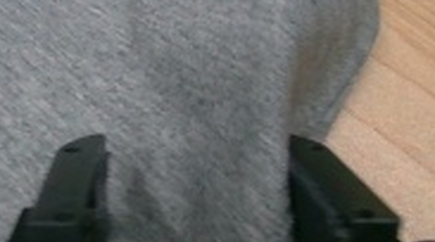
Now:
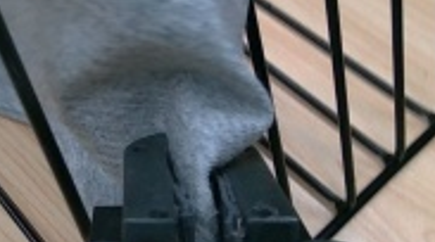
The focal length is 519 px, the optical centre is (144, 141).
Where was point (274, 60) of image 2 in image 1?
out of view
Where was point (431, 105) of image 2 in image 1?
out of view
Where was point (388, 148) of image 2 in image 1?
out of view
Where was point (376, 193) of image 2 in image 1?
out of view
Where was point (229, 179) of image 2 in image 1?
on the gripper
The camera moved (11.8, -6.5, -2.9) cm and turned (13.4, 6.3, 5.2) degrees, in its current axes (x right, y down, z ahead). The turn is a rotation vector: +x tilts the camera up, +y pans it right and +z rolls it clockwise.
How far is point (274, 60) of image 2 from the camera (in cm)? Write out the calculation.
Same point in image 1: out of view, so can't triangulate
Depth ≈ 23.7 cm
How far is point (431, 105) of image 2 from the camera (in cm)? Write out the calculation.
Same point in image 1: out of view, so can't triangulate
Depth ≈ 22.3 cm
